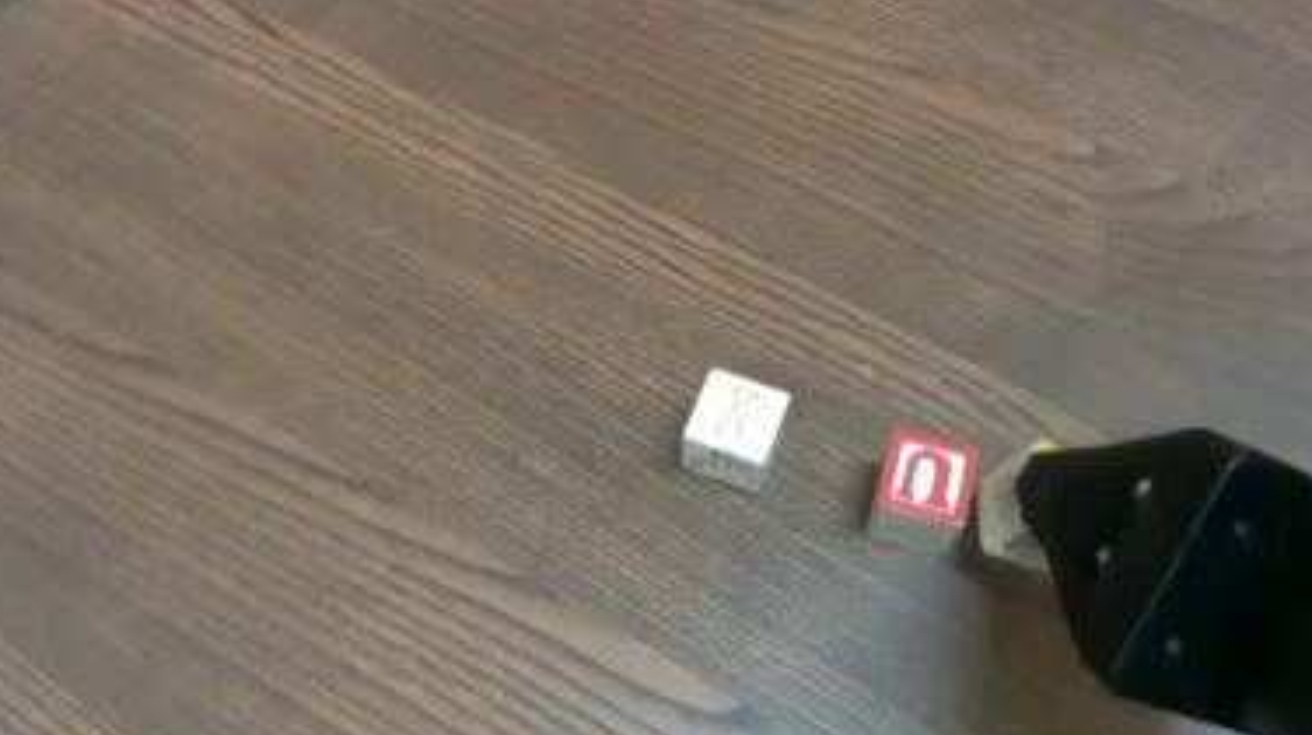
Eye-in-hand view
In reality, the red-marked cube at pixel (x=921, y=495) is 30 mm wide.
The cream-white cube at pixel (x=736, y=421) measures 29 mm across.
The distance from the red-marked cube at pixel (x=921, y=495) to the cream-white cube at pixel (x=736, y=421) is 68 mm.
